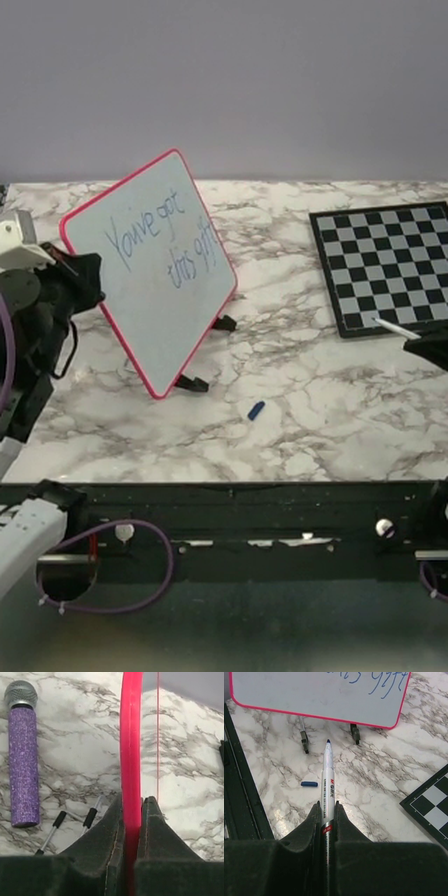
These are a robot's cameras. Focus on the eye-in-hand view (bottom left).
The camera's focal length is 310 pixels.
The estimated depth of the purple glitter microphone located at <22, 760> from the camera is forty-five centimetres.
The real-world width of the purple glitter microphone located at <22, 760> is close to four centimetres.
